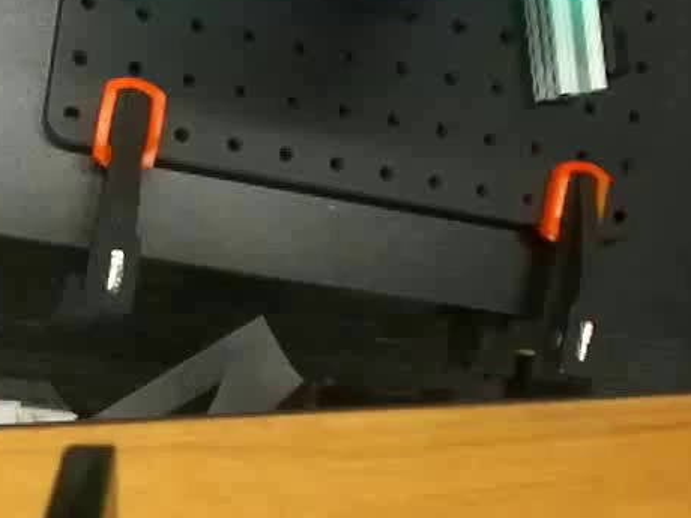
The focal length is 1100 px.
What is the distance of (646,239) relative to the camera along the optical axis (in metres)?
0.592

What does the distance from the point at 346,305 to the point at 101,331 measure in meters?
0.310

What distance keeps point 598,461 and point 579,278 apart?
16.7 cm

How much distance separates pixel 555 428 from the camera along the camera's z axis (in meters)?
0.653

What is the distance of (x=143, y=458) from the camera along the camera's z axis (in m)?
0.575

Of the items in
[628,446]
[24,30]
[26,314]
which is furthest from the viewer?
[26,314]

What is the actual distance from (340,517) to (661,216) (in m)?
0.232

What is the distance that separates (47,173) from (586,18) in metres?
0.269

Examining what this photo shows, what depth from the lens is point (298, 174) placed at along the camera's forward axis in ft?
1.745

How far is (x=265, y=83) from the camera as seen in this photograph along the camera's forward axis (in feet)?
1.737

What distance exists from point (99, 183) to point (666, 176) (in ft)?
0.954

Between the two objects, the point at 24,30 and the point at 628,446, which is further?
the point at 628,446

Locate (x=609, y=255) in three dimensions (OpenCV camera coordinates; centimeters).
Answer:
(13.1, 0.0, 58.1)

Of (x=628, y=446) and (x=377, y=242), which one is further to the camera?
(x=628, y=446)

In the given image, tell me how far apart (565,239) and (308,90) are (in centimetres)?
14.3

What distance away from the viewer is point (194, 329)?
133.9 cm

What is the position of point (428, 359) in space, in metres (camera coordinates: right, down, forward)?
(0.104, 0.131, 1.438)

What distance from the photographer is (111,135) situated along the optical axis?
498mm

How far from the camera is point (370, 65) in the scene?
54.7cm

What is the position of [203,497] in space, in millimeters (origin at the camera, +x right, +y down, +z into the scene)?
(-77, 129, 585)

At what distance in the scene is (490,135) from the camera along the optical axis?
56.5cm

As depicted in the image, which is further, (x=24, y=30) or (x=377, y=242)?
(x=377, y=242)

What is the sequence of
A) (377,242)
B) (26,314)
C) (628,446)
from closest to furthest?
(377,242)
(628,446)
(26,314)
